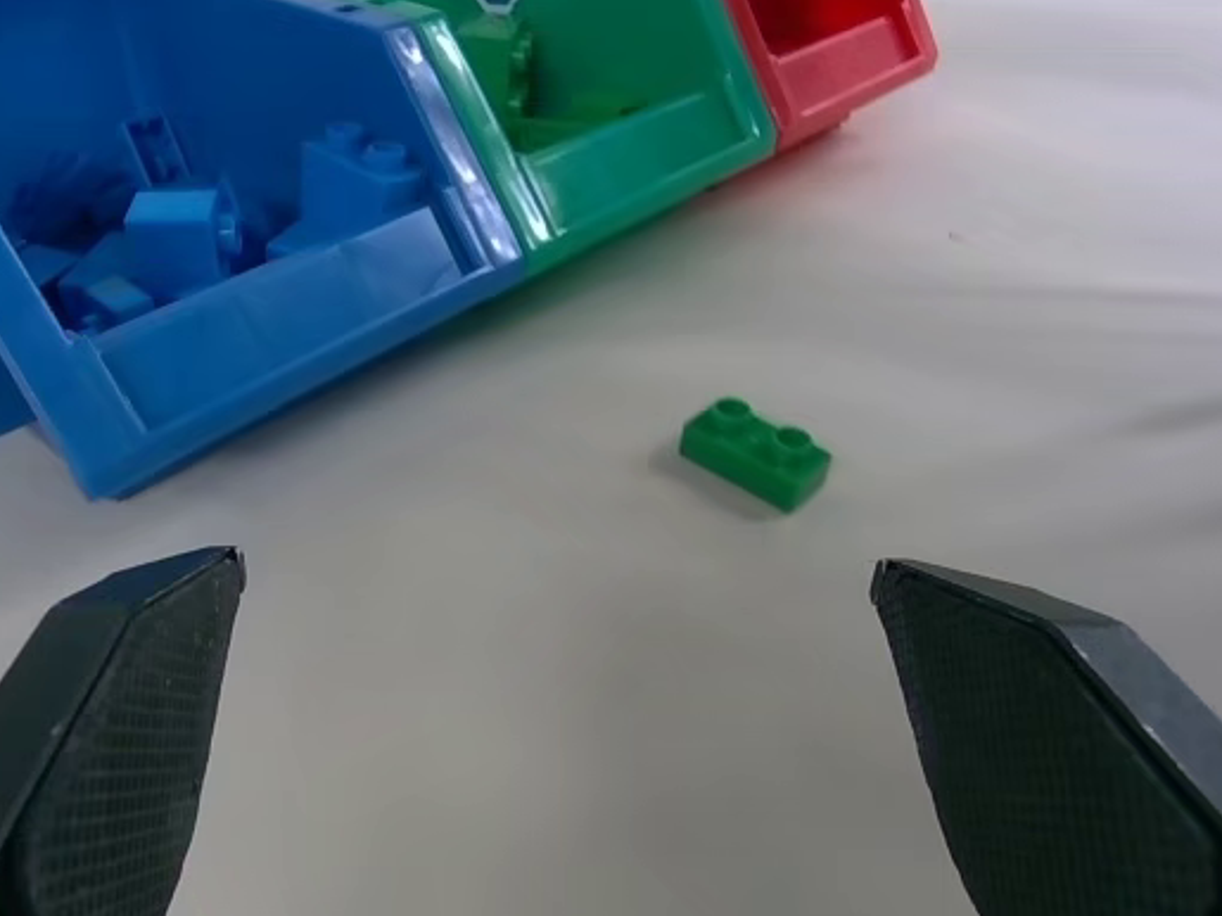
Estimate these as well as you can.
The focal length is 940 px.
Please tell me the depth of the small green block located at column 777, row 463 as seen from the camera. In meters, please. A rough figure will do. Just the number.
0.21
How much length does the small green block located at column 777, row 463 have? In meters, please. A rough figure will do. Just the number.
0.03
